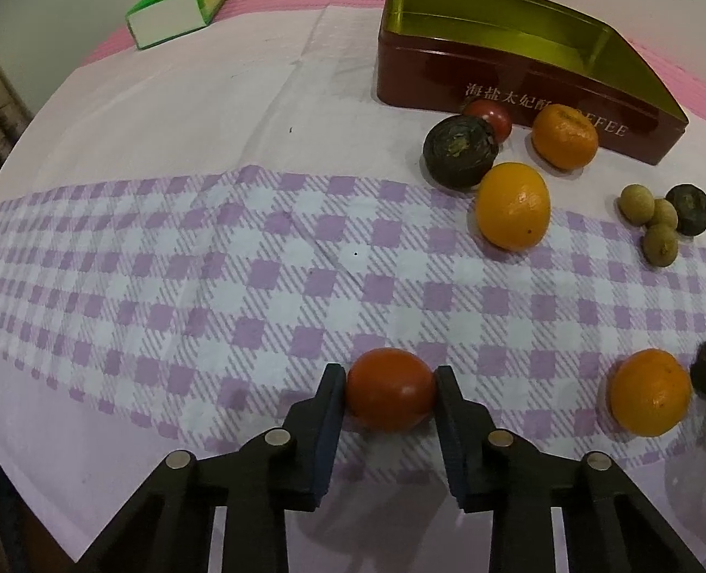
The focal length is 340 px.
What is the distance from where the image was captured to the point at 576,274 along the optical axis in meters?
0.139

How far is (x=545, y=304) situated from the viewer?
0.134 metres

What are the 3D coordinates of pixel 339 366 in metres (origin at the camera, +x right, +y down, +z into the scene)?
(-0.005, 0.029, 0.117)

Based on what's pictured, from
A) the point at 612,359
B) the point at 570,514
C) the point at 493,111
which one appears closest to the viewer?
the point at 570,514

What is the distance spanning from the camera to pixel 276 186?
0.532ft

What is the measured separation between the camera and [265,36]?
0.773 ft

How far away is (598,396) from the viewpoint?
0.382 ft

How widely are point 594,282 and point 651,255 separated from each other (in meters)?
0.049

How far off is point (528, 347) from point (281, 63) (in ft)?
0.827

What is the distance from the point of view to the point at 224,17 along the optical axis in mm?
272

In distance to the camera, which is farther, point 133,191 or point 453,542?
point 133,191

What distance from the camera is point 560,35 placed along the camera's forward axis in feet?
0.727

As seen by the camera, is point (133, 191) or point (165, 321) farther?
point (133, 191)

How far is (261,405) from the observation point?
12.4 centimetres

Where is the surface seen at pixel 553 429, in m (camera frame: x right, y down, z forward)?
(0.084, 0.062, 0.113)

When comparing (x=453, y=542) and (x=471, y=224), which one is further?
(x=471, y=224)

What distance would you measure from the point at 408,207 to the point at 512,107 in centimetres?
10.2

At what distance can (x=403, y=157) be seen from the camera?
6.59 inches

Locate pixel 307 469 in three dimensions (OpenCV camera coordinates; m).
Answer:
(-0.012, 0.044, 0.071)

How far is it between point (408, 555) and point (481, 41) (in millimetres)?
361

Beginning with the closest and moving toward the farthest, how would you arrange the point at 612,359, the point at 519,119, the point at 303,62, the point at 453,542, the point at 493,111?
the point at 453,542 → the point at 612,359 → the point at 493,111 → the point at 519,119 → the point at 303,62

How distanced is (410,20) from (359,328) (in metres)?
0.290

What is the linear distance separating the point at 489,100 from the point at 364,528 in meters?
0.216
